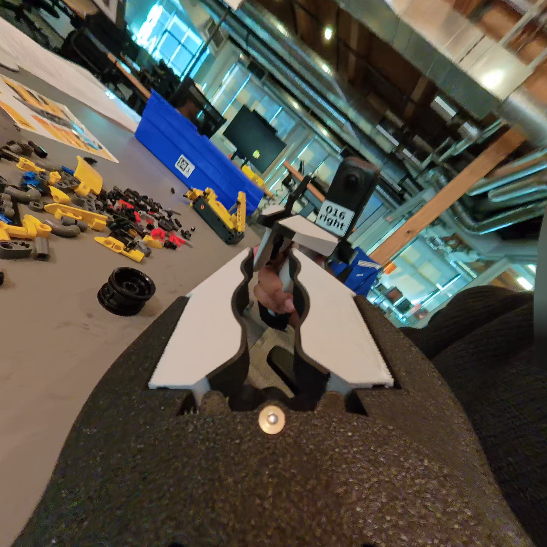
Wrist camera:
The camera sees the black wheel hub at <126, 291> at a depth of 15.6 cm.
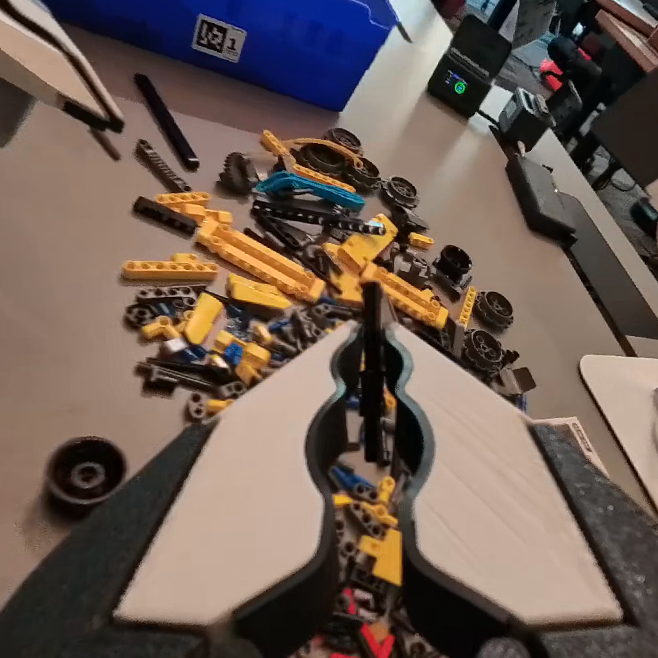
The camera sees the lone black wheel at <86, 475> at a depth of 22.8 cm.
